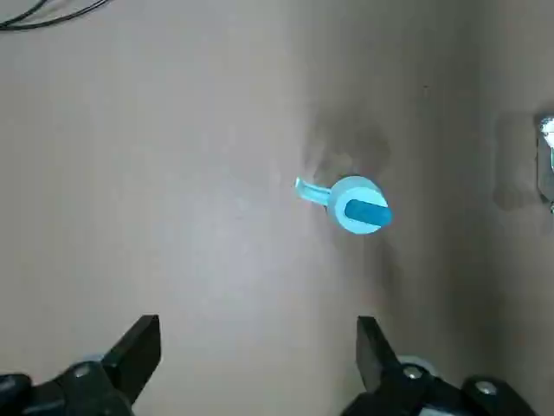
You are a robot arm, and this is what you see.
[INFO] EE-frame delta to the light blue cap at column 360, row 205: Right by 95 mm; up by 31 mm; forward by 221 mm
